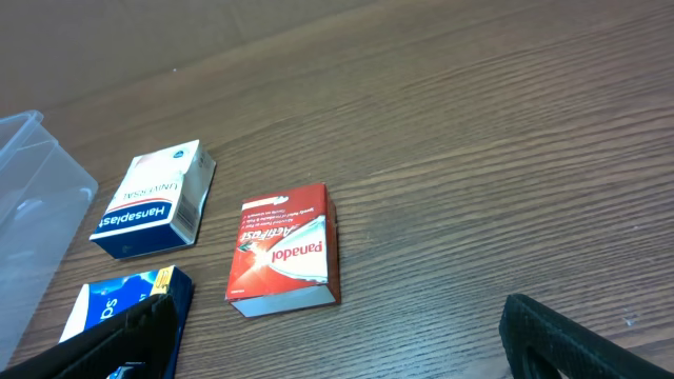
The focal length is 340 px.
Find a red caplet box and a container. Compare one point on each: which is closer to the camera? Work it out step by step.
Red caplet box: pixel (284, 274), depth ≈ 21.9 cm
Container: pixel (47, 185), depth ≈ 32.8 cm
Compare the depths: 21.9 < 32.8
Closer: red caplet box
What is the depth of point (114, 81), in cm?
59.5
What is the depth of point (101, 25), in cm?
53.2
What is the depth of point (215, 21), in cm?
54.7
